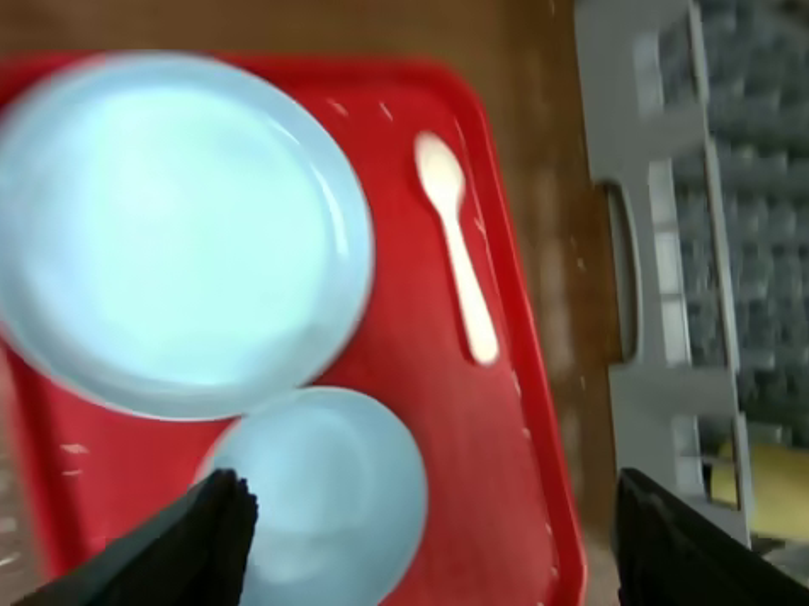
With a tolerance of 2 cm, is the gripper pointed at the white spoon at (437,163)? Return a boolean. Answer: True
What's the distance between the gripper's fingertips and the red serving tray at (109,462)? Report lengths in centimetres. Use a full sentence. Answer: From the end effector fingertips to the red serving tray at (109,462) it is 23.7 cm.
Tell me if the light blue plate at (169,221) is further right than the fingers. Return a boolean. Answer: False
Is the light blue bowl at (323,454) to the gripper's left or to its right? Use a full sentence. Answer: With the gripper as reference, the light blue bowl at (323,454) sits to the left.
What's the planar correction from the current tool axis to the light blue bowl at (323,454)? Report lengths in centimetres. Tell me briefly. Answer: Shift 6.2 cm to the left and 14.6 cm down.
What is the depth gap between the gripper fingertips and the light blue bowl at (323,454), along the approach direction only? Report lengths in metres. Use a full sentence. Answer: The along-axis distance from the fingertips to the light blue bowl at (323,454) works out to 0.176 m.
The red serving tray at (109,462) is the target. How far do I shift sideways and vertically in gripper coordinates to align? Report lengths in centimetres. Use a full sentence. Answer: It's 15.7 cm to the left and 11.6 cm down in the gripper's frame.
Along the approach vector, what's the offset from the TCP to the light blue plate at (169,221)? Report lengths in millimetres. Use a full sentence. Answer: Moving straight along its axis, the tool tip reaches the level of the light blue plate at (169,221) after 204 mm.
